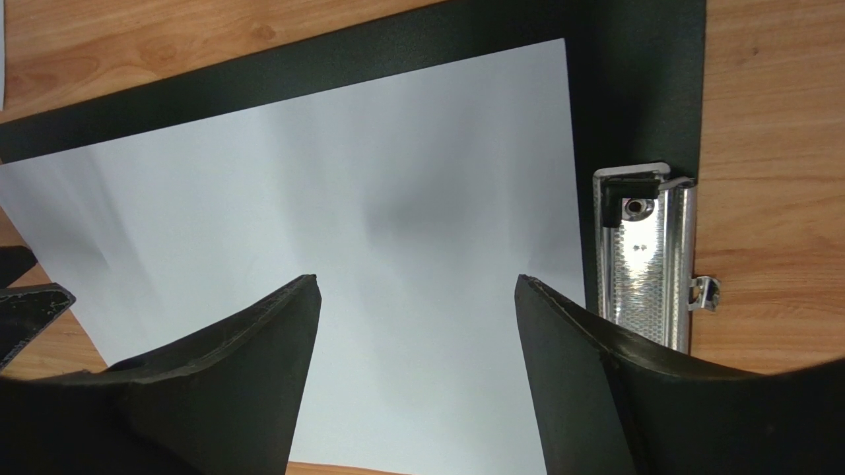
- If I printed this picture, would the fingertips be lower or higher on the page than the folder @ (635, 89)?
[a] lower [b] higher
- a
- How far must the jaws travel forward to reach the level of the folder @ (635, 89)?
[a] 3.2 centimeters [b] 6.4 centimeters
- a
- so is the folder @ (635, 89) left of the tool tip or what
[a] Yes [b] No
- b
